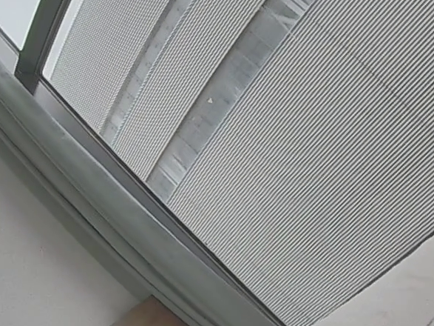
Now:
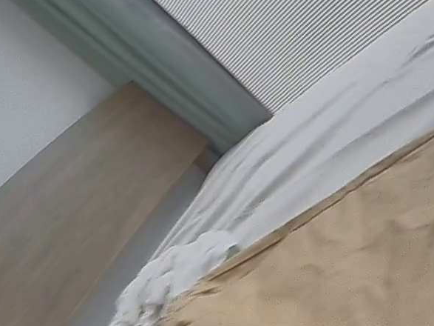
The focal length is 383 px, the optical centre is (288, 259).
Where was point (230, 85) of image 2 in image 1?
[247, 306]
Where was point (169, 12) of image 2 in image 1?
[189, 231]
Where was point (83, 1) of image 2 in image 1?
[107, 217]
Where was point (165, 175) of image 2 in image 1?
out of view
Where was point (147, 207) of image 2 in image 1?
out of view
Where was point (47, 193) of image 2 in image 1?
out of view
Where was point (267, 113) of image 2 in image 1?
out of view
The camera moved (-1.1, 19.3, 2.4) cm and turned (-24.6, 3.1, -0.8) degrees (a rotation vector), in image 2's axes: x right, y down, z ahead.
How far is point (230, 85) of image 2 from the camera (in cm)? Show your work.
In image 1: (247, 306)
Lens distortion: too large to triangulate
Estimated depth ≈ 125.6 cm
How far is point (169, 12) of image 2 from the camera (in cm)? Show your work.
In image 1: (189, 231)
Lens distortion: too large to triangulate
Estimated depth ≈ 119.2 cm
